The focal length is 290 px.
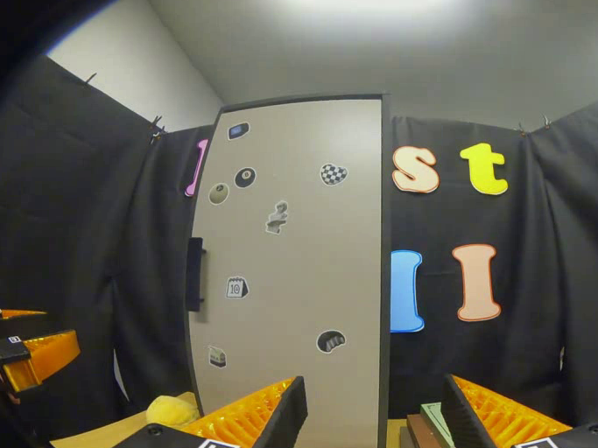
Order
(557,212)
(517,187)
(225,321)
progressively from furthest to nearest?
(517,187)
(557,212)
(225,321)

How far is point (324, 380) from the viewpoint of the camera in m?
0.33

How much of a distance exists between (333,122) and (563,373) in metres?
1.04

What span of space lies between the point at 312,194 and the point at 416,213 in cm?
64.0

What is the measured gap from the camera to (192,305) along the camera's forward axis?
0.42 m

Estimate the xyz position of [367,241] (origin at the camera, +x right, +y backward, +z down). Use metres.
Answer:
(0.089, -0.358, 0.026)

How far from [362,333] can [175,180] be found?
3.401ft

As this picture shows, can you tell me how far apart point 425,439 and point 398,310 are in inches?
19.12

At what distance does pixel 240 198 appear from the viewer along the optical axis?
447 millimetres

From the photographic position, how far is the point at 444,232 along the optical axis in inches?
34.14

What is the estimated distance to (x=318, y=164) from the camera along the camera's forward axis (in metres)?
0.41

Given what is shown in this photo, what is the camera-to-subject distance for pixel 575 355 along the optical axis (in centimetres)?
42.7

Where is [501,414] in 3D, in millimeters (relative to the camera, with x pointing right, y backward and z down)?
(76, -63, 85)

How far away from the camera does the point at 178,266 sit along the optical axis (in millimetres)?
927

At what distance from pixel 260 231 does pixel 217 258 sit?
8.9 centimetres

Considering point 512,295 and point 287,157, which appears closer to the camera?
point 287,157

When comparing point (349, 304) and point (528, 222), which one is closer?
point (349, 304)

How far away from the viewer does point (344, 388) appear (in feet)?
1.05

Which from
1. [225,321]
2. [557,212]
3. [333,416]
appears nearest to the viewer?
[333,416]

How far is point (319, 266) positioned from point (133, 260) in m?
0.88

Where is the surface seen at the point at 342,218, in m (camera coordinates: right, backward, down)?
(0.059, -0.378, -0.009)

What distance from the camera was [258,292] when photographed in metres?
0.40

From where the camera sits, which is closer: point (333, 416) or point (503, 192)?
point (333, 416)
